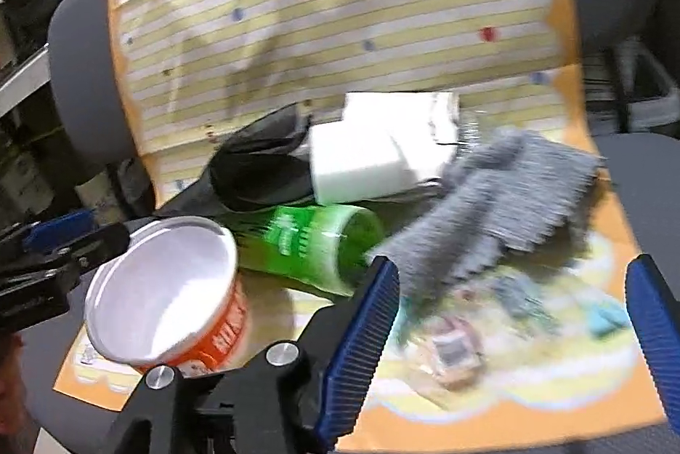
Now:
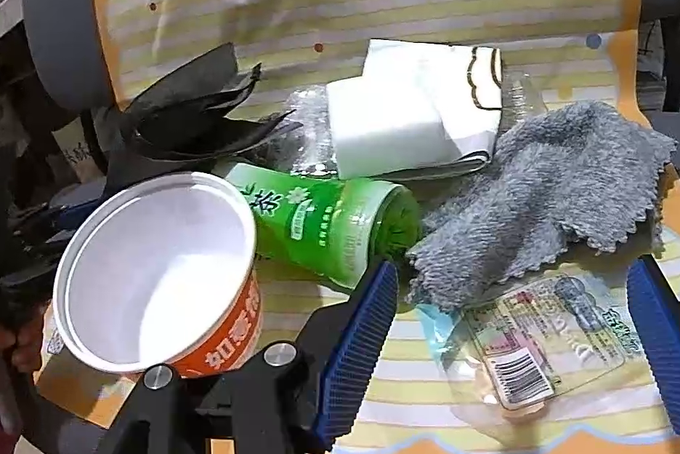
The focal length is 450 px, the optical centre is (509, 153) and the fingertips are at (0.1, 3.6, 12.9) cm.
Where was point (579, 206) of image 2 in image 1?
[501, 216]
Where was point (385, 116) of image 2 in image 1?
[356, 155]
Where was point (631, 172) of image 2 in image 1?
[547, 185]
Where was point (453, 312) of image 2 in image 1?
[405, 303]
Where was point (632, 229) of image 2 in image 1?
[548, 232]
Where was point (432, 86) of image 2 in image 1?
[396, 128]
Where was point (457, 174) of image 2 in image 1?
[417, 198]
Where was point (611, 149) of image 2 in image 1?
[530, 168]
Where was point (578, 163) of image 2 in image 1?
[507, 182]
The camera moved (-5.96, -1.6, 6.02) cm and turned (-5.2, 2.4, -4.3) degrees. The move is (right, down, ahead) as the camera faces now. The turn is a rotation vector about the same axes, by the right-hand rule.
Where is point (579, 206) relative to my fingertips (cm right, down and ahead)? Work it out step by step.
Same point in image 1: (501, 216)
Lens distortion: small
Corrected for the turn = (501, 216) rotated by (5.2, -2.4, 4.3) degrees = (479, 173)
Shift in x = 479 - 579 = -100 px
Pixels from centre = 479 - 509 = -30 px
Depth = (focal length * move right - pixels from centre * move ahead) / shift = (450 * (-5.96) - (-30) * 6.02) / (-100) = (-2682 - (-180.6)) / (-100) = -2501.4 / (-100) = 25.0 cm
Right of the camera = (x - centre x) * depth / focal length = (579 - 509) * 25.0 / 450 = 3.9 cm
Down from the camera = (y - centre y) * depth / focal length = (206 - 153) * 25.0 / 450 = 2.9 cm
Offset = (right, down, depth) - fingertips = (3.9, 2.9, 25.0) - (0.1, 3.6, 12.9) = (3.8, -0.7, 12.1) cm
Is that point where the fingertips would close? no
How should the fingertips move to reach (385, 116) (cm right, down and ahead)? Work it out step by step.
Same point in image 1: (356, 155)
Lens distortion: too large to triangulate
Depth ≈ 26.7 cm
Right of the camera ≈ -7.6 cm
Down from the camera ≈ -2.2 cm
Offset = (right, down, depth) - fingertips = (-7.6, -2.2, 26.7) - (0.1, 3.6, 12.9) = (-7.7, -5.8, 13.8) cm
Is that point where the fingertips would close? no
